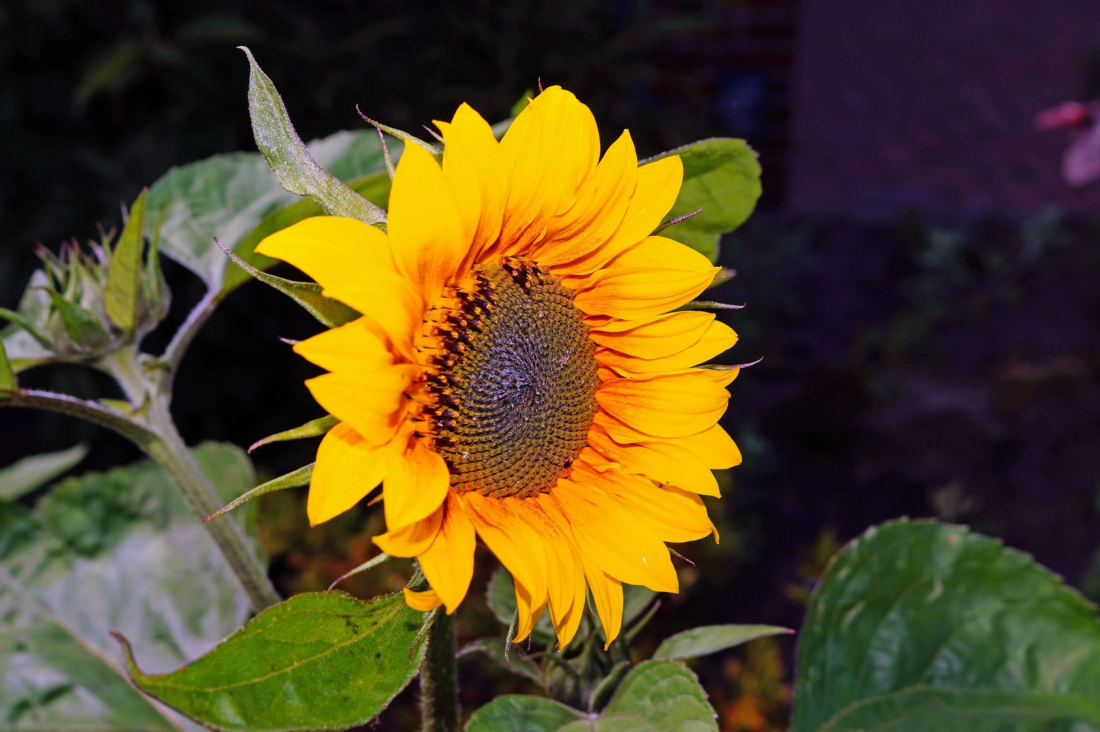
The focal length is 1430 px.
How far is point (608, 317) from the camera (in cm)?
41.8
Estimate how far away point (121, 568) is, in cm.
60.9
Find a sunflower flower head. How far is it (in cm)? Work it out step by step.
Position in the image: (520, 364)
Edges: (472, 109), (569, 641)
Apparent size = √((569 - 472)² + (641 - 109)²) = 541 px
Real size ≈ 15.0 cm
Depth = focal length · real size / apparent size = 1430 · 15.0 / 541 = 39.6 cm
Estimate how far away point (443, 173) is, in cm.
36.6
